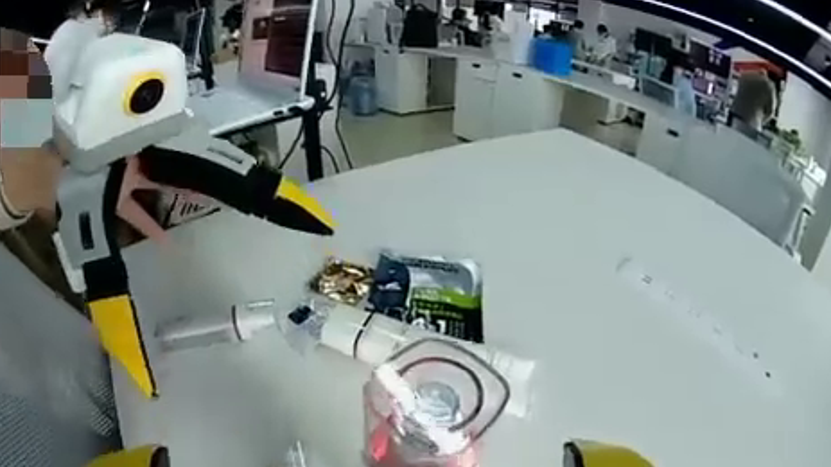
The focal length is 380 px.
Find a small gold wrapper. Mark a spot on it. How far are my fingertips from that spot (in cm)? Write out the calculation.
Where the fingertips would meet: at (400, 437), depth ~ 12.8 cm
Small gold wrapper: at (345, 282), depth ~ 40.3 cm
Ahead = object depth - fingertip depth = 40.3 - 12.8 = 27.5 cm
Right of the fingertips ~ -3.6 cm
Down from the fingertips ~ -5.6 cm
Straight-line distance = sqrt(ahead**2 + right**2 + down**2) = sqrt(27.5**2 + (-3.6)**2 + (-5.6)**2) = 28.3 cm
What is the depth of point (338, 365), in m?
0.319
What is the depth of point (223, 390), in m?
0.296
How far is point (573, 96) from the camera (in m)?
2.480
